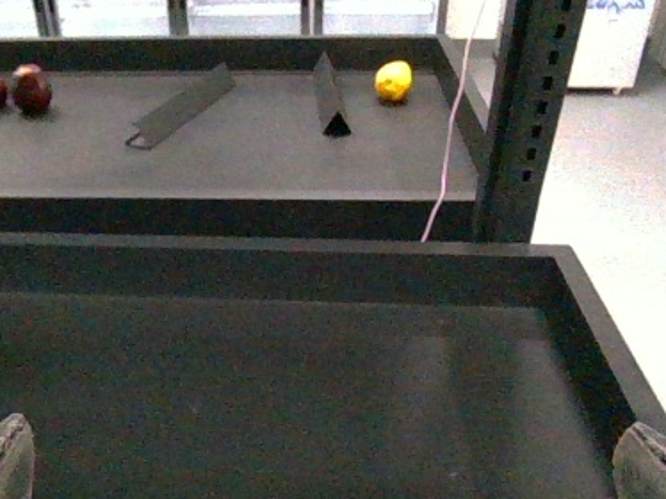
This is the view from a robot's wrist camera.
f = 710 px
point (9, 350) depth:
717mm
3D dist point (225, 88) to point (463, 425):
949mm
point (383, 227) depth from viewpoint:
905mm
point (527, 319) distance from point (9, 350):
565mm
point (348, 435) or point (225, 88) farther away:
point (225, 88)
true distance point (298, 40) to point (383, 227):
720mm
